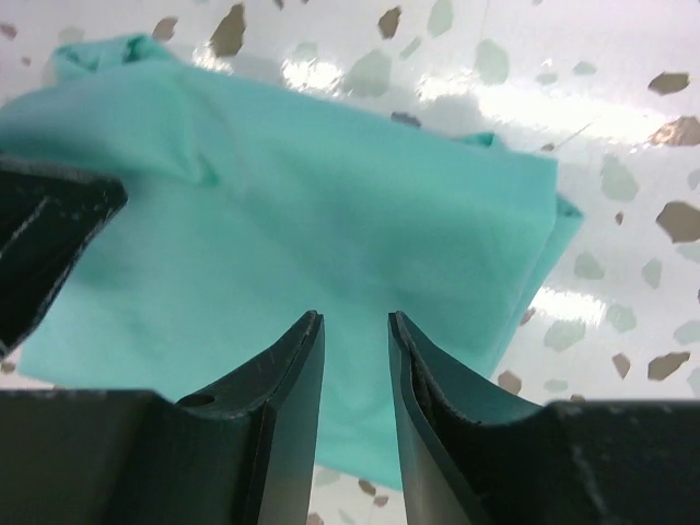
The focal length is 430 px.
<question>Which way is the teal cloth seen at [280, 202], left or right of the gripper jaws?</question>
<answer>Left.</answer>
<question>Along the approach axis only, how far from the fingertips to the teal cloth seen at [280, 202]?</question>
<answer>About 5.4 centimetres.</answer>
